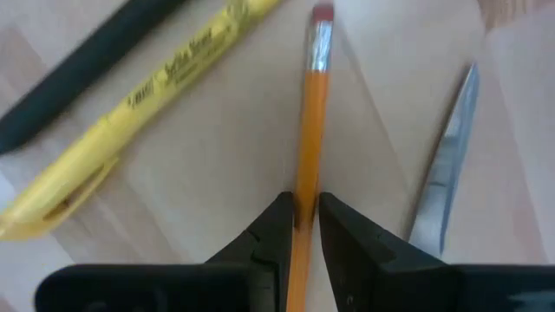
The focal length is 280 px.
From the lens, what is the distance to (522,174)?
100 millimetres

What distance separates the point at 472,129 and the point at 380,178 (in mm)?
34

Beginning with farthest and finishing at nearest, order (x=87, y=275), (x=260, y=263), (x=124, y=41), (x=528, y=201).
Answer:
(x=528, y=201) > (x=124, y=41) > (x=260, y=263) > (x=87, y=275)

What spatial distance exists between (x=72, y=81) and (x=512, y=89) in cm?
13.9

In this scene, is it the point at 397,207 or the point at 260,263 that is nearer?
the point at 260,263

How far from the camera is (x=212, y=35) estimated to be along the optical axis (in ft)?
0.261

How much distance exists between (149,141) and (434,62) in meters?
0.096

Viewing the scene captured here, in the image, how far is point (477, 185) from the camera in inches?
3.96

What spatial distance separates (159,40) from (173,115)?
0.023 metres

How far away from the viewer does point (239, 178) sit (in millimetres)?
98

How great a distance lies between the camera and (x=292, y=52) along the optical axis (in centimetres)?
8.6

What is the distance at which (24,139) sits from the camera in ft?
0.294

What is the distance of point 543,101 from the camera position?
3.64 inches

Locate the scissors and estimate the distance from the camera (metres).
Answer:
(447,165), 0.097 metres

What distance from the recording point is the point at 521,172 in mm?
100

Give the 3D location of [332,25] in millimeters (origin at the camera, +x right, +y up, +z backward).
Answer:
(16, 40, -84)

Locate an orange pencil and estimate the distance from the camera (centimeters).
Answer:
[313, 113], 9.0 centimeters

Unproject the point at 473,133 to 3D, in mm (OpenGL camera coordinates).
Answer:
(67, 8, -95)

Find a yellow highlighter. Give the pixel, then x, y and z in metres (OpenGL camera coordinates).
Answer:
(130, 113), at (-0.044, 0.013, -0.083)

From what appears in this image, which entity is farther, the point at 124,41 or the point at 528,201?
the point at 528,201
